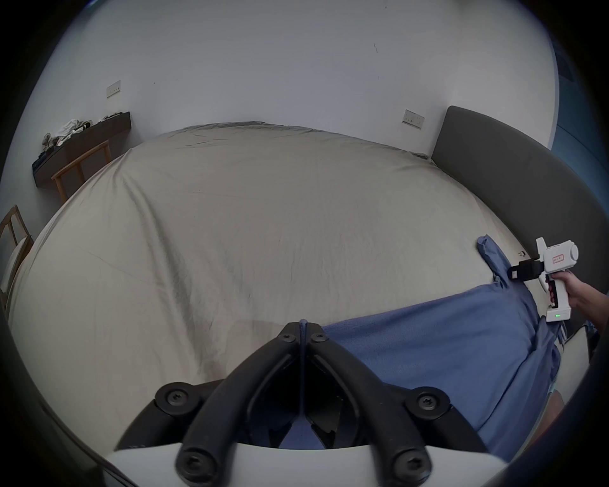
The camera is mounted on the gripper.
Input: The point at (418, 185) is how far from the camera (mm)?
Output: approx. 523 millimetres
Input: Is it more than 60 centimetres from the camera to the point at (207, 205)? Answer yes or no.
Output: no
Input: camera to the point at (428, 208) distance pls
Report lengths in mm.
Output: approx. 400 millimetres
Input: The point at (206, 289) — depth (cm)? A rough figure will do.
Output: approx. 17 centimetres
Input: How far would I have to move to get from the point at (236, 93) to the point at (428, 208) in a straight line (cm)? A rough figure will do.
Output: approx. 113 centimetres
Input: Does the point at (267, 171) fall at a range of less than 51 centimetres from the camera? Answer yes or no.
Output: yes
